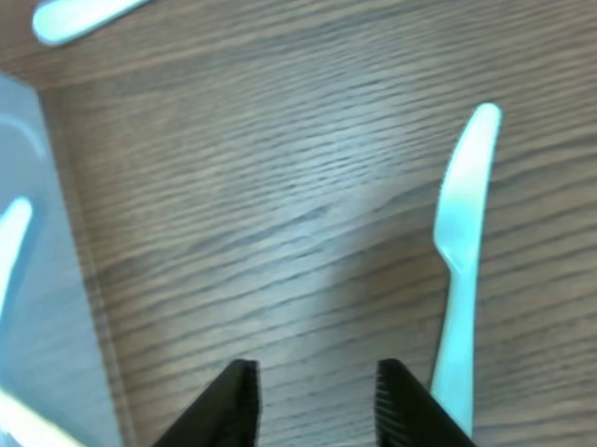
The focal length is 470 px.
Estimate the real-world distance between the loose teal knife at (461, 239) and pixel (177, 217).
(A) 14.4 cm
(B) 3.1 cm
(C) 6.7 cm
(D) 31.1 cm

(A)

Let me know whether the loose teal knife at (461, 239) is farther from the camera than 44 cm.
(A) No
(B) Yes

(A)

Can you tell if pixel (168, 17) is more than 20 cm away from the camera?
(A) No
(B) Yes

(B)

